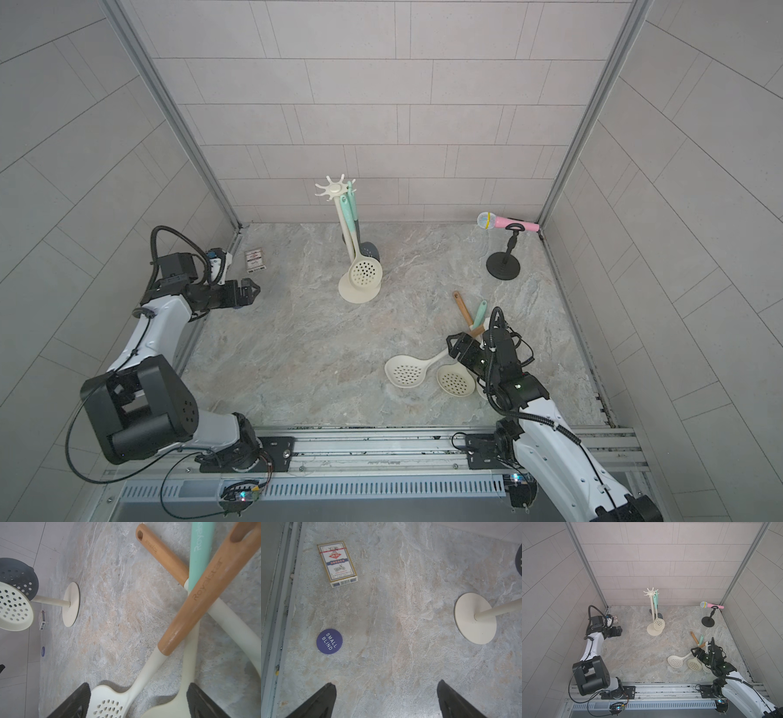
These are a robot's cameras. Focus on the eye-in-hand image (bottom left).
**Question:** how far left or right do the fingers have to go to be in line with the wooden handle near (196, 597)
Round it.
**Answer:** 5 centimetres to the right to line up with the wooden handle near (196, 597).

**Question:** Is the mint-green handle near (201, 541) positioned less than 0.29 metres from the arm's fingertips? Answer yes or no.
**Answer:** Yes

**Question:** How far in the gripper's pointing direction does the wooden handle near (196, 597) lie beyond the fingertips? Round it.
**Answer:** About 3 centimetres along the axis.

